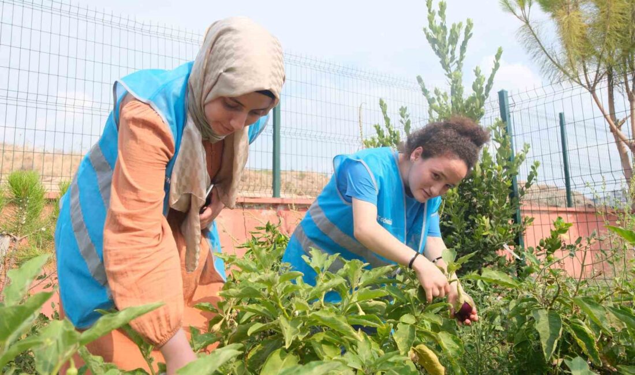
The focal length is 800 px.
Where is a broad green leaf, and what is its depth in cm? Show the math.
Pixel: (115, 322)
Opposite edges: (79, 338), (162, 302)
Apparent size = √((162 - 79)² + (338 - 302)²) = 90 px
Real size ≈ 13.4 cm
Depth = focal length × real size / apparent size = 800 × 13.4 / 90 = 119.1 cm
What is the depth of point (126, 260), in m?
1.735
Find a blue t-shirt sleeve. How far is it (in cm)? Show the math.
Pixel: (356, 182)
Opposite edges: (342, 163), (375, 205)
Apparent size = √((375 - 342)² + (205 - 163)²) = 53 px
Real size ≈ 17.3 cm
Depth = focal length × real size / apparent size = 800 × 17.3 / 53 = 261.1 cm
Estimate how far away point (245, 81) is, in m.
1.876
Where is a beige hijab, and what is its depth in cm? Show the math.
Pixel: (210, 80)
Opposite edges: (186, 268), (249, 19)
Apparent size = √((249 - 186)² + (268 - 19)²) = 257 px
Real size ≈ 63.1 cm
Depth = focal length × real size / apparent size = 800 × 63.1 / 257 = 196.4 cm
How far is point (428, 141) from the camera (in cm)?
270.3
